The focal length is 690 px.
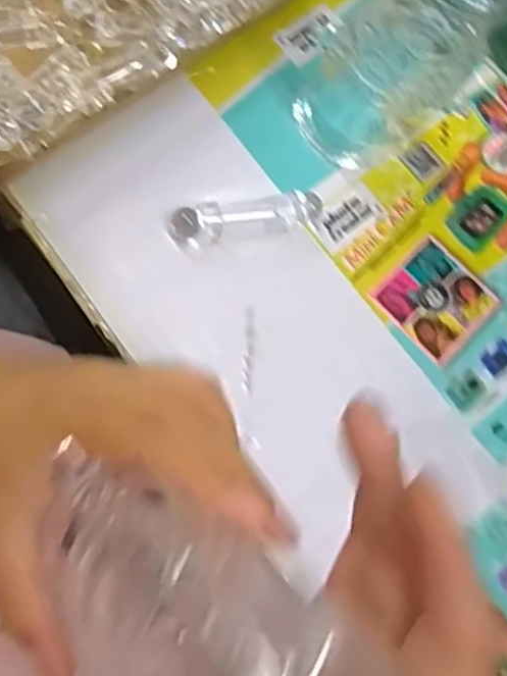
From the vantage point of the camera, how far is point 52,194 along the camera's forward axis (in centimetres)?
43.2

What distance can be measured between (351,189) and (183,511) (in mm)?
306

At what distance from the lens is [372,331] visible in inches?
18.05

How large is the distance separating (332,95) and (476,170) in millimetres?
110

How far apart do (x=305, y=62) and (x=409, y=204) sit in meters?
0.121

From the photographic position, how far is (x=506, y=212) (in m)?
0.488

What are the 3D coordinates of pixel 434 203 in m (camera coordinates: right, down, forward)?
(0.119, -0.094, 0.481)

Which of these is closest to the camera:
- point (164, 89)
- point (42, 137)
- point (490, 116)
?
point (42, 137)

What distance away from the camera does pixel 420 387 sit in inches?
18.19

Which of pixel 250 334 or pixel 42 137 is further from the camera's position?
pixel 250 334

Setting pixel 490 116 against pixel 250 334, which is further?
pixel 490 116

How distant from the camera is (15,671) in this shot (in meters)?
0.278

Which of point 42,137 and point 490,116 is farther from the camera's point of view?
point 490,116

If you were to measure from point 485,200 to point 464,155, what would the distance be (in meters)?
0.033

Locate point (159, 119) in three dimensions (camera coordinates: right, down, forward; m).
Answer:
(-0.062, -0.148, 0.447)

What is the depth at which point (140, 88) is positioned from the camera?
0.440 meters

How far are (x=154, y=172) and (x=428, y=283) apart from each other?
0.631 ft

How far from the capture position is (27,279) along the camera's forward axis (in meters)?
0.530

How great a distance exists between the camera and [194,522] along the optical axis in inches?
8.70

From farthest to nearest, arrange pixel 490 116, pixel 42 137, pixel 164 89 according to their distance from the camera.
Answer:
pixel 490 116 → pixel 164 89 → pixel 42 137

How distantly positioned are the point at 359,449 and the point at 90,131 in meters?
0.309

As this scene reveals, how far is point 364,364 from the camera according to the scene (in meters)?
0.453

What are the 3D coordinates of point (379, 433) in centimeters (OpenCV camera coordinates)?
(3.5, 2.5, 22.0)
